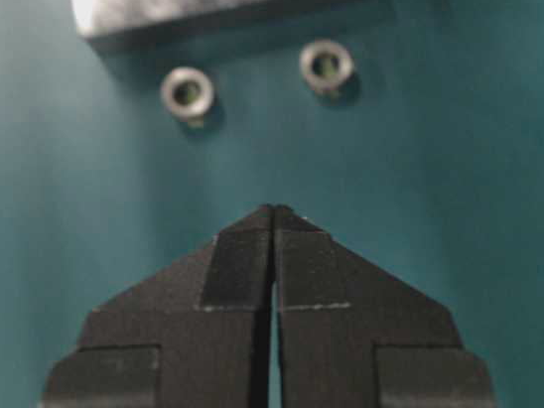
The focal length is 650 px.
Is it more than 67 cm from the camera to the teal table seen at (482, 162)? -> no
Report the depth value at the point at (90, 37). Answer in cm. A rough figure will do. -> 32 cm
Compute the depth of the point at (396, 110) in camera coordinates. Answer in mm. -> 322 mm
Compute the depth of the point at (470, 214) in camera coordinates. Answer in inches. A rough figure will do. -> 12 in
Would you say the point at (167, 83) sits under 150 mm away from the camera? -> no
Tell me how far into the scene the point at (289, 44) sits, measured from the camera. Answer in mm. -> 334 mm
